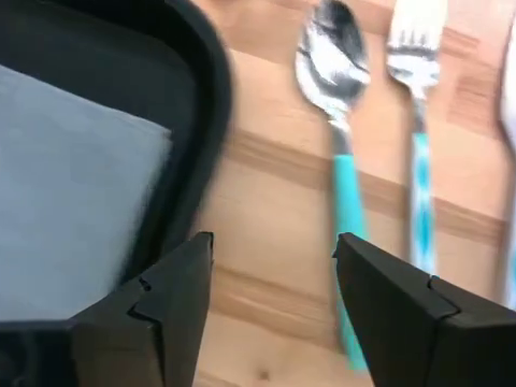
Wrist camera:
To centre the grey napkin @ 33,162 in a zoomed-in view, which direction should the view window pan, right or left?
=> Left.
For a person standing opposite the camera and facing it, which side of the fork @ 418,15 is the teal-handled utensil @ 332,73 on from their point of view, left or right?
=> Right.
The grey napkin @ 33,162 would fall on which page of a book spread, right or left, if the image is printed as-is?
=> Left.
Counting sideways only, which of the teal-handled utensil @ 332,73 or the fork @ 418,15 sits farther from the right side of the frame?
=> The teal-handled utensil.
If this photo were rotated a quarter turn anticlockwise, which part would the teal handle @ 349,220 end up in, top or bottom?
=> Top.
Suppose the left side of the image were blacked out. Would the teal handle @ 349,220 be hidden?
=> No.
